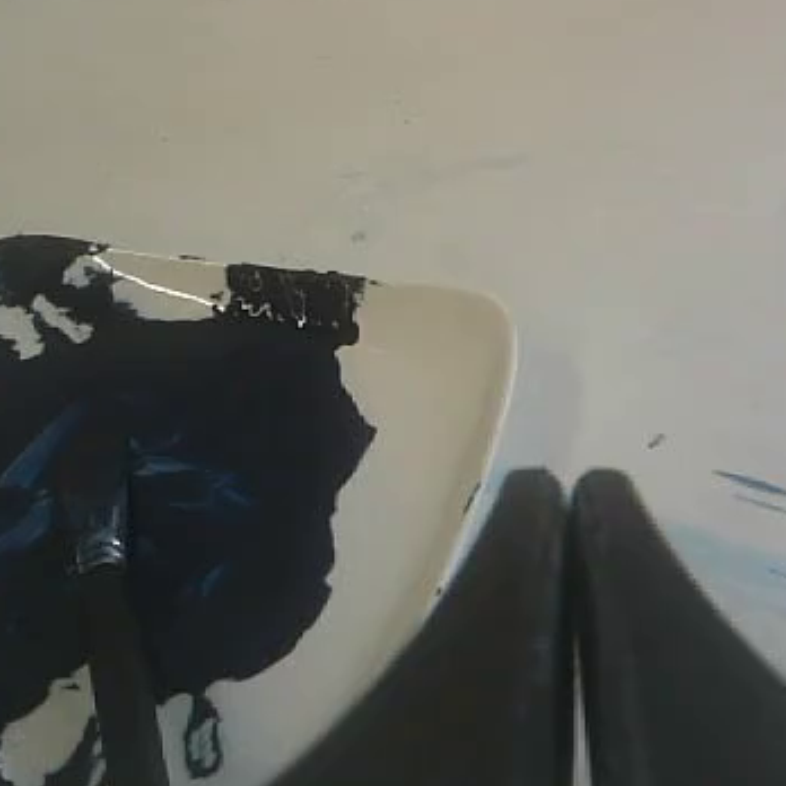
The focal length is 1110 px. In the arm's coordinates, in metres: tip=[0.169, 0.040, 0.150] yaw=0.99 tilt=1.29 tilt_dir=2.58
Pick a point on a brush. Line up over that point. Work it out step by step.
Brush: at (123, 669)
Spot straight below the gripper: below the picture
Offset right in the picture ≈ -0.116 m
Offset up in the picture ≈ 0.095 m
Picture right, in the arm's axes = (cos(yaw), sin(yaw)) = (cos(0.99), sin(0.99)) = (0.549, 0.836)
Picture up, in the arm's axes = (-sin(yaw), cos(yaw)) = (-0.836, 0.549)
Move = offset right × picture right + offset up × picture up = -0.116 × (0.549, 0.836) + 0.095 × (-0.836, 0.549) = (-0.143, -0.045) m
New position = tip + move = (0.169, 0.040) + (-0.143, -0.045) = (0.026, -0.005) m
Length of the move = √((-0.143)² + (-0.045)²) = 0.150 m
Lined up before the move (within 0.02 m)? 0.150 ≥ 0.02, so no
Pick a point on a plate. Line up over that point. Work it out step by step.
Plate: at (482, 367)
Spot straight below the gripper: below the picture
Offset right in the picture ≈ -0.027 m
Offset up in the picture ≈ 0.189 m
Picture right, in the arm's axes = (cos(yaw), sin(yaw)) = (cos(0.99), sin(0.99)) = (0.549, 0.836)
Picture up, in the arm's axes = (-sin(yaw), cos(yaw)) = (-0.836, 0.549)
Move = offset right × picture right + offset up × picture up = -0.027 × (0.549, 0.836) + 0.189 × (-0.836, 0.549) = (-0.173, 0.081) m
New position = tip + move = (0.169, 0.040) + (-0.173, 0.081) = (-0.004, 0.121) m
Length of the move = √((-0.173)² + 0.081²) = 0.191 m
Lined up before the move (within 0.02 m)? 0.191 ≥ 0.02, so no
